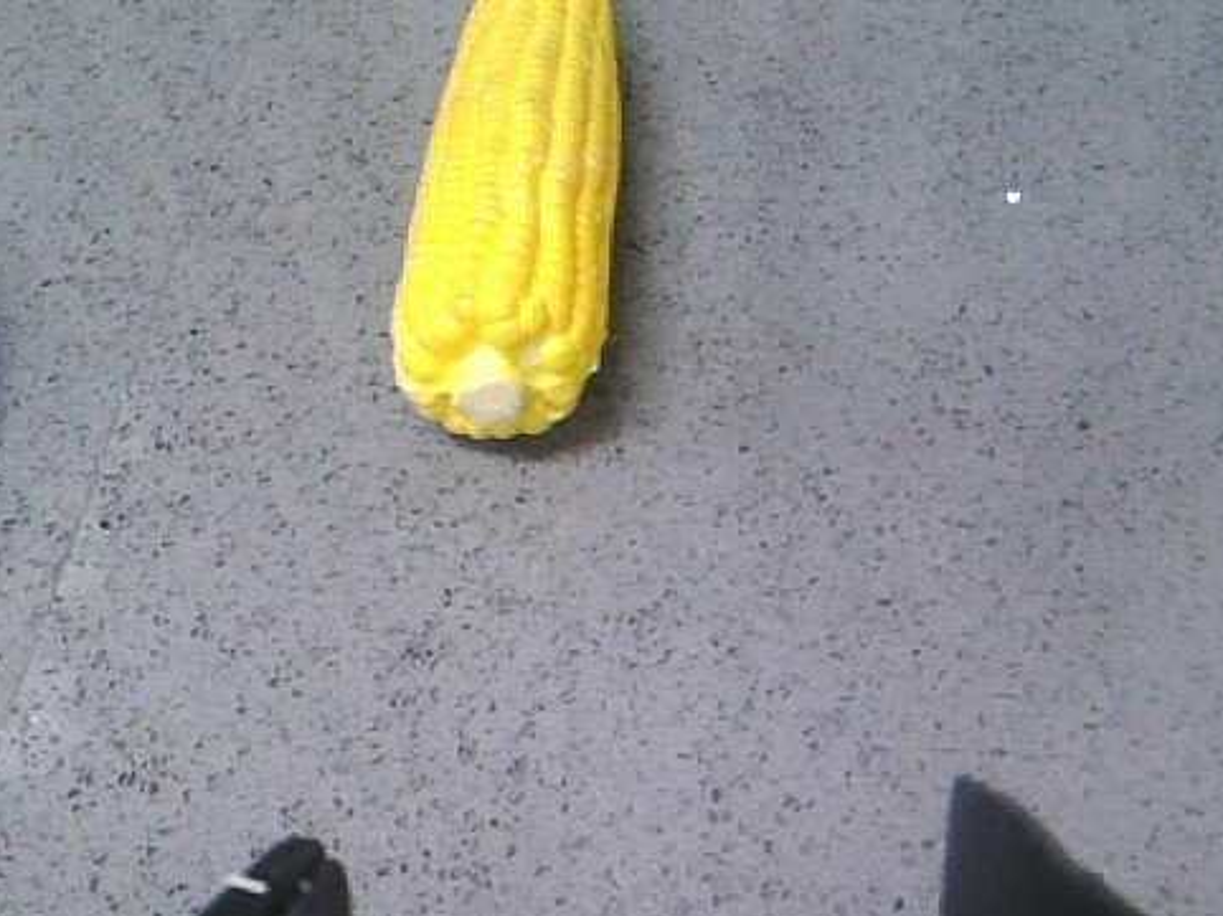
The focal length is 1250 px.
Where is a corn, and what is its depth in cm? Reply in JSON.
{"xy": [503, 285], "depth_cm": 26.7}
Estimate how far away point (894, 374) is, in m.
0.314
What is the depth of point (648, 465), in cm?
30.0
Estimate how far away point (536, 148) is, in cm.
29.0
